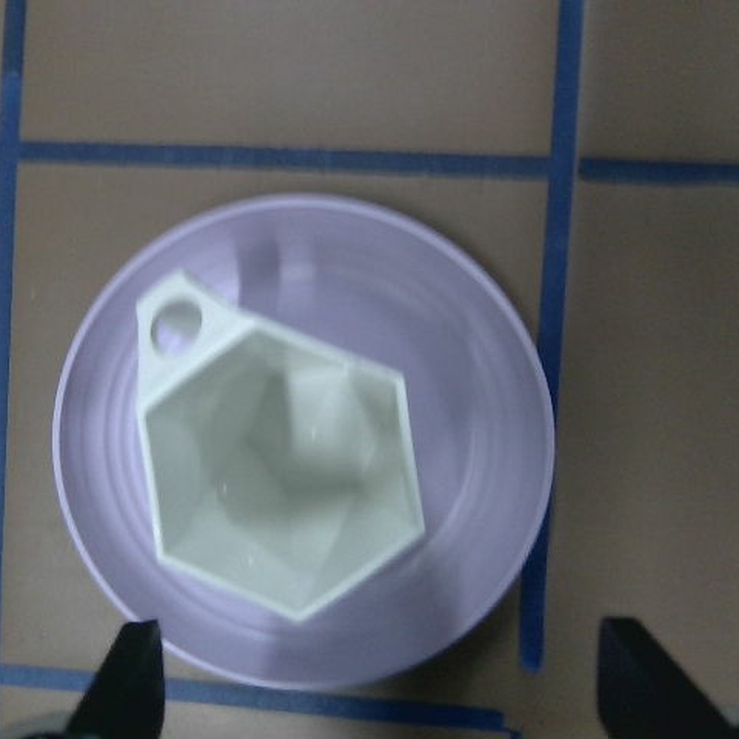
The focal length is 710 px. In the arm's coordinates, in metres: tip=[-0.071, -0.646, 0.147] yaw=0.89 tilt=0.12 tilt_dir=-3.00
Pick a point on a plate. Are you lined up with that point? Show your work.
Plate: pixel (350, 273)
Going straight down, the gripper lands at: (385, 563)
Offset right in the image ≈ -0.015 m
Offset up in the image ≈ 0.095 m
Image right, in the arm's axes = (cos(yaw), sin(yaw)) = (cos(0.89), sin(0.89)) = (0.629, 0.777)
Image up, in the arm's axes = (-sin(yaw), cos(yaw)) = (-0.777, 0.629)
Move = offset right × image right + offset up × image up = -0.015 × (0.629, 0.777) + 0.095 × (-0.777, 0.629) = (-0.083, 0.048) m
New position = tip + move = (-0.071, -0.646) + (-0.083, 0.048) = (-0.154, -0.598) m
Distance to move = √((-0.083)² + 0.048²) = 0.096 m
Lined up (within 0.02 m)? 0.096 ≥ 0.02, so no
